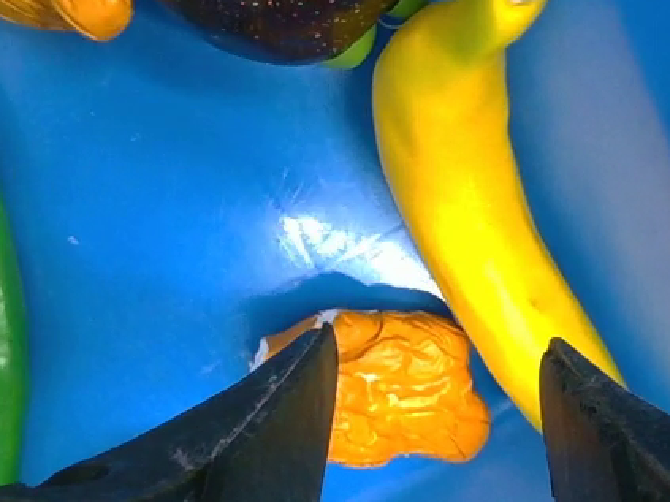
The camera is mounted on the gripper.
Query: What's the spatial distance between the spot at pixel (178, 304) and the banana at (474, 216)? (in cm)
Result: 9.9 centimeters
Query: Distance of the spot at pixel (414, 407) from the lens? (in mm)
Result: 218 millimeters
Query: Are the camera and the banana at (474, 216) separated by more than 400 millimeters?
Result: no
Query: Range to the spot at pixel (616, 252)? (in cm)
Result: 16.9 centimeters
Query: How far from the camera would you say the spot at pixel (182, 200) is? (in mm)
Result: 212 millimeters
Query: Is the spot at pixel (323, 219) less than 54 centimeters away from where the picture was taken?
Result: yes
